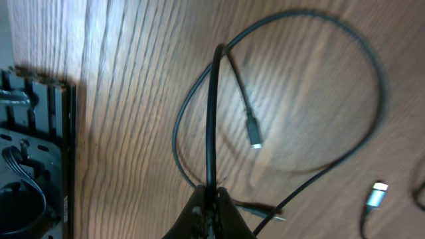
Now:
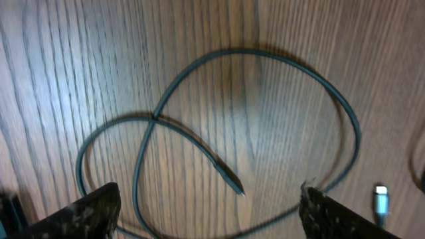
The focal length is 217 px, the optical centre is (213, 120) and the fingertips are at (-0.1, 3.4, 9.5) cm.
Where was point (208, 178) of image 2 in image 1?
[242, 127]
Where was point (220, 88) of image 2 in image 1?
[289, 49]
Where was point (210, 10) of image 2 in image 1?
out of view
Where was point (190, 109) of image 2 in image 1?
[255, 59]
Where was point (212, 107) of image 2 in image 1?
[274, 64]
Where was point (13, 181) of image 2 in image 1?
[77, 72]
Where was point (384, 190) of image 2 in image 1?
[384, 187]
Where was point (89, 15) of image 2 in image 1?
out of view
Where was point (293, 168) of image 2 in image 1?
[318, 142]
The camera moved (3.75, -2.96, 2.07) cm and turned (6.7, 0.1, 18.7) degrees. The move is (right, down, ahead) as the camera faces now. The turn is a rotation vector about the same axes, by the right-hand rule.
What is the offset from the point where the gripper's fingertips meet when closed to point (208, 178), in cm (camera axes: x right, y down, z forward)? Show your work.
Match in image 1: (242, 127)
Lens distortion: small
Without the rotation = (242, 127) rotated by (-6.7, -0.1, -18.7) degrees = (247, 142)
Shift in x = 247 - 208 = 39 px
Pixels from centre = 247 - 213 = 34 px
Depth = (focal length × move right - pixels from centre × move ahead) / shift = (217 × 3.75 - 34 × 2.07) / 39 = (813.75 - 70.38) / 39 = 743.37 / 39 = 19.1 cm
Right of the camera = (x - centre x) × depth / focal length = (208 - 213) × 19.1 / 217 = -0.4 cm
Down from the camera = (y - centre y) × depth / focal length = (178 - 120) × 19.1 / 217 = 5.1 cm
From the fingertips = (right, down, depth) - fingertips = (-0.4, 5.1, 19.1) - (-0.1, 3.4, 9.5) = (-0.3, 1.7, 9.6) cm
Between the fingers? no
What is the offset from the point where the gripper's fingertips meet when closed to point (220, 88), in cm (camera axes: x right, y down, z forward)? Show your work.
Match in image 1: (289, 49)
Lens distortion: small
Without the rotation = (289, 49) rotated by (-6.7, -0.1, -18.7) degrees = (264, 56)
Shift in x = 264 - 220 = 44 px
Pixels from centre = 264 - 213 = 51 px
Depth = (focal length × move right - pixels from centre × move ahead) / shift = (217 × 3.75 - 51 × 2.07) / 44 = (813.75 - 105.57) / 44 = 708.18 / 44 = 16.1 cm
Right of the camera = (x - centre x) × depth / focal length = (220 - 213) × 16.1 / 217 = 0.5 cm
Down from the camera = (y - centre y) × depth / focal length = (88 - 120) × 16.1 / 217 = -2.4 cm
From the fingertips = (right, down, depth) - fingertips = (0.5, -2.4, 16.1) - (-0.1, 3.4, 9.5) = (0.6, -5.8, 6.6) cm
Between the fingers? no
